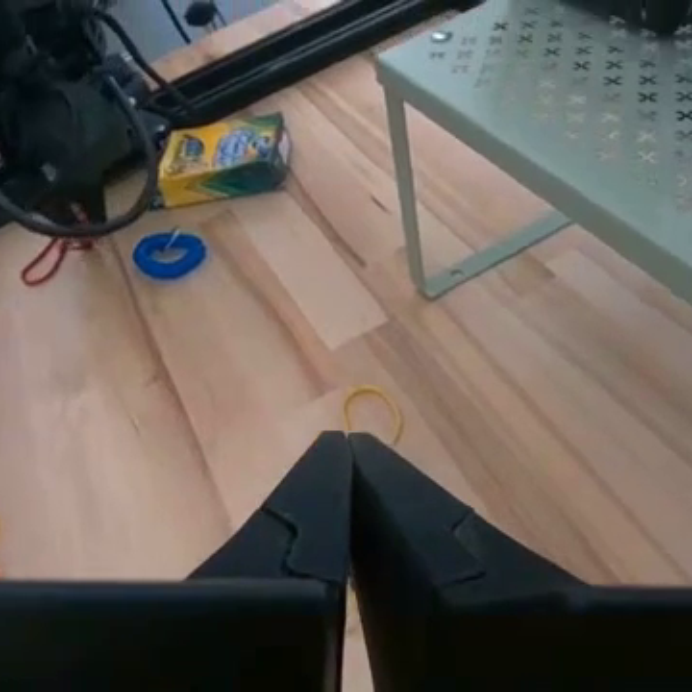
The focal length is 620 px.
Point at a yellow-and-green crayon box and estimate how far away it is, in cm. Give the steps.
Pixel: (227, 156)
Edges: (160, 170), (289, 148)
Size in the image = sqrt((289 - 160)**2 + (170 - 148)**2) = 131 px
Actual size ~ 10.6 cm
Depth = focal length * actual size / size in the image = 620 * 10.6 / 131 = 50.2 cm
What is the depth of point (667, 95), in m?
0.211
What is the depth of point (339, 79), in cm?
57.3
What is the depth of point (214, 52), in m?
0.660
